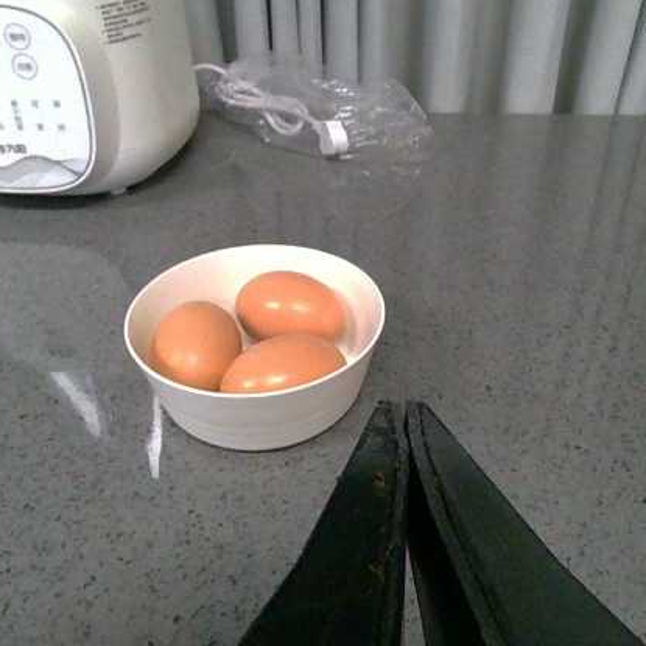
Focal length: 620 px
Can you estimate how long the egg at pixel x=284, y=361 is? Answer in millimeters. Roughly is fine. Just the number.
50

depth from camera for the egg at pixel x=284, y=361
Answer in millimeters. Roughly is fine. Just the number.
258

What's the camera depth reading for the white bowl? Answer in millimeters. Roughly is fine. Just the number.
250

